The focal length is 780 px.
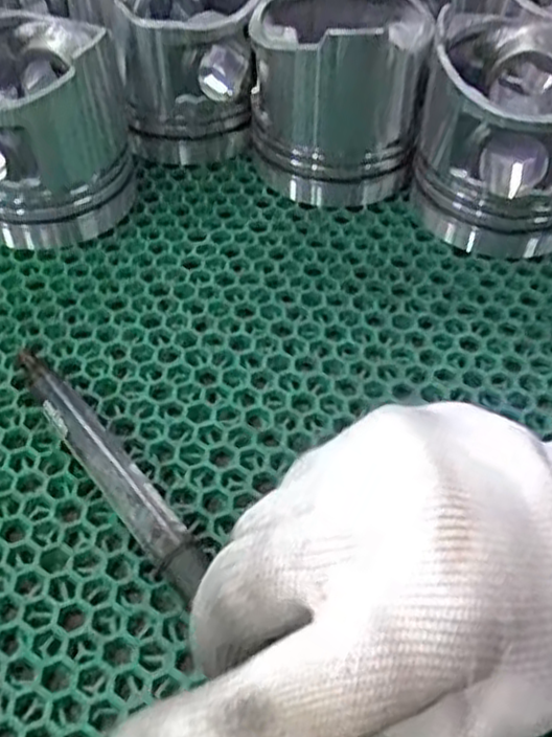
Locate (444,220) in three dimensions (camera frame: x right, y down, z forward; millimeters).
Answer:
(82, -71, 385)

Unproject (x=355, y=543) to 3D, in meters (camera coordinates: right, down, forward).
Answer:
(0.017, 0.037, 0.162)

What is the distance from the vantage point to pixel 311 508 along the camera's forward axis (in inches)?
6.90

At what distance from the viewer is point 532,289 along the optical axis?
370mm

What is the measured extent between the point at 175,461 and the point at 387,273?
14.3 cm

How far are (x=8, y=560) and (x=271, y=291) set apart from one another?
16.9 cm

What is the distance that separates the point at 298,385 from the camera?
330 mm

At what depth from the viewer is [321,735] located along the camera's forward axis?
0.472ft

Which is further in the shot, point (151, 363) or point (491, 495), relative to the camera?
point (151, 363)

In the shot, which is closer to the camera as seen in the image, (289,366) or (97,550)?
(97,550)

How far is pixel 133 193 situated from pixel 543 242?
214 millimetres

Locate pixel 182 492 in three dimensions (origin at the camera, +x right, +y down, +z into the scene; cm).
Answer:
(-3.6, 4.8, 29.6)

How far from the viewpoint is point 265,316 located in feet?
1.171

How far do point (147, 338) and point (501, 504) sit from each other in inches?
8.36

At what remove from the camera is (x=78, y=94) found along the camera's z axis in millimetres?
364

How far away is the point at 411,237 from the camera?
39.4cm

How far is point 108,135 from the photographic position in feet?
1.268

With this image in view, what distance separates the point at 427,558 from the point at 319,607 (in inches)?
0.97

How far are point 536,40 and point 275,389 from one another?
0.210m

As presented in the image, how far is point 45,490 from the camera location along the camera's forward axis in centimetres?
29.5

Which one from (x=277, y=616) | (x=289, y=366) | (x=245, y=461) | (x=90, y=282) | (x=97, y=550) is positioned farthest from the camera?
(x=90, y=282)

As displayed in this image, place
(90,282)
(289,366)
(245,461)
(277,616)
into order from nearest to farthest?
(277,616)
(245,461)
(289,366)
(90,282)

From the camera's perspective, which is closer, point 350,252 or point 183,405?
point 183,405
